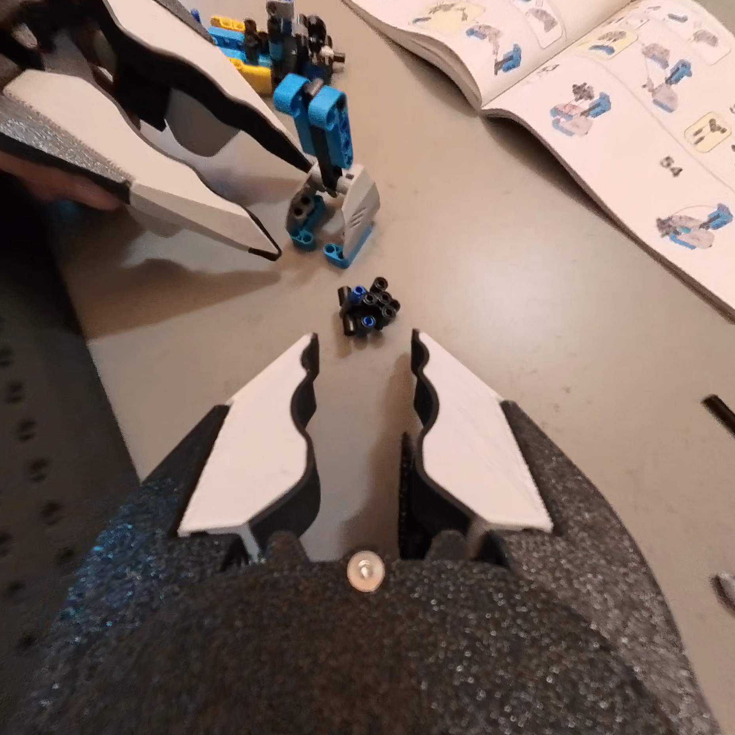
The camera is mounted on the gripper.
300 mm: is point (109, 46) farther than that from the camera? no
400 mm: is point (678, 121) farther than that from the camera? no
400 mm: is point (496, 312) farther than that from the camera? no
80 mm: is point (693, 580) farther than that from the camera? yes
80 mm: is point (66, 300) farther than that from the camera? yes
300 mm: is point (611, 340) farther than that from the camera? no
